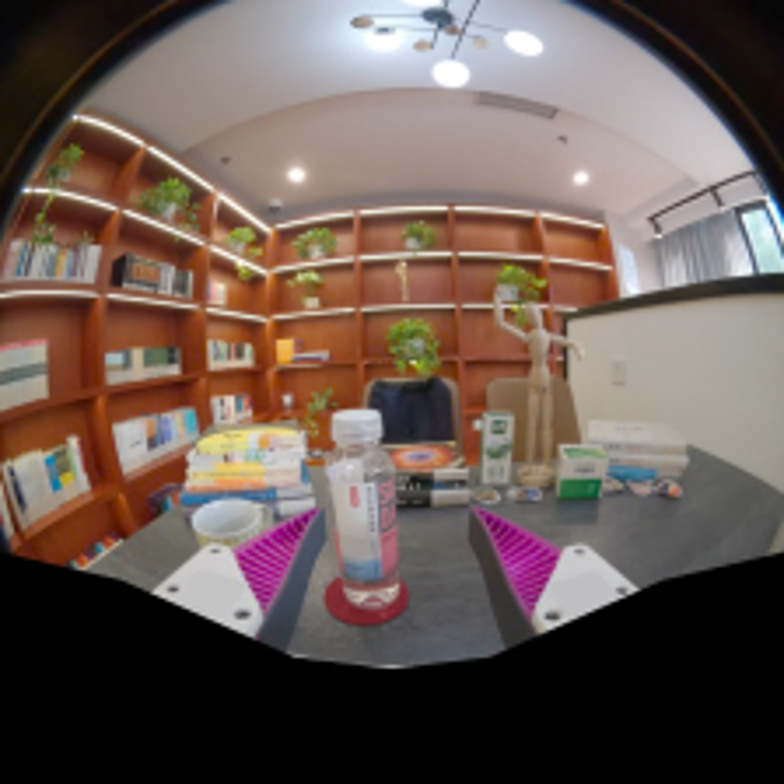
Which way does the bottle at column 362, row 474 slide in the picture if it's pulled toward the white paper cup, left or right?
Left
Putting the white paper cup into the spot the bottle at column 362, row 474 currently occupies means moving it which way in the image, right or left?
Right
